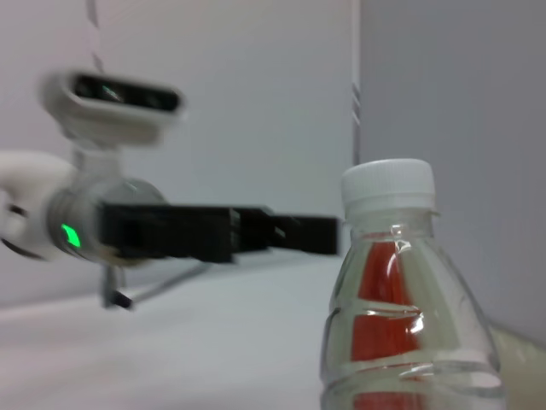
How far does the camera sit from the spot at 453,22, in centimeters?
about 63.4 centimeters
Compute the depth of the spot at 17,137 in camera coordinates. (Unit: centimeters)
about 70.6 centimeters
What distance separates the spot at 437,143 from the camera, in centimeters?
about 69.0 centimeters
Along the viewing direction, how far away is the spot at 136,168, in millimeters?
about 770 millimeters
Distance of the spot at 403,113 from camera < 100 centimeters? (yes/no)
yes
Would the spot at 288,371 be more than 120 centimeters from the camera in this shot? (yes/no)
no
